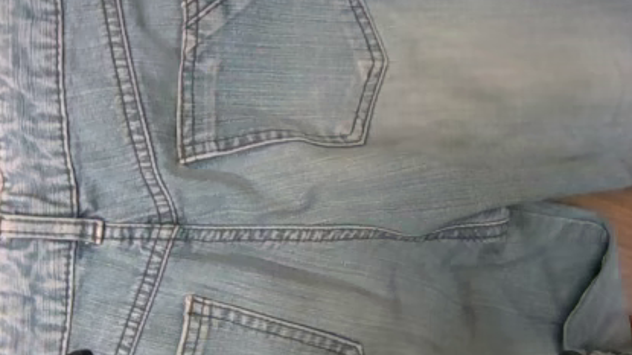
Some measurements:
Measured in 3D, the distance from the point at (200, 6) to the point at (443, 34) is 6.1 inches.
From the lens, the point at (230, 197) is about 11.7 inches away.
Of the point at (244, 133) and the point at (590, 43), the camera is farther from the point at (590, 43).
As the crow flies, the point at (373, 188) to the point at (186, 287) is 5.1 inches.
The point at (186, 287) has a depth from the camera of 11.4 inches.
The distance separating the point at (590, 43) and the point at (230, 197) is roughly 10.8 inches.
